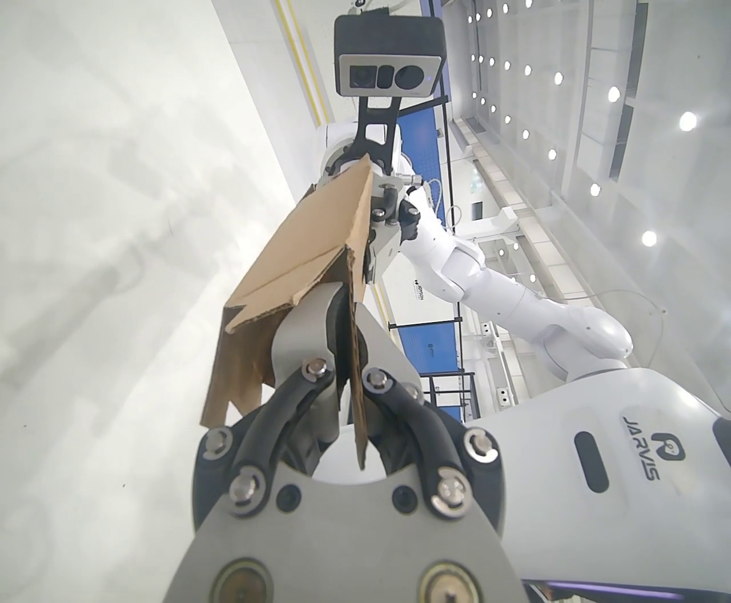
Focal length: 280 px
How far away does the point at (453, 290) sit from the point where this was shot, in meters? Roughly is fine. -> Around 0.47 m
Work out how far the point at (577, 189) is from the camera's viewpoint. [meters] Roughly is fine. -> Around 4.39 m
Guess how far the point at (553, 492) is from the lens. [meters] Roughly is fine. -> Around 0.31 m
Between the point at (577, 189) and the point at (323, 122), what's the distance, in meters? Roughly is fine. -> Around 4.47 m
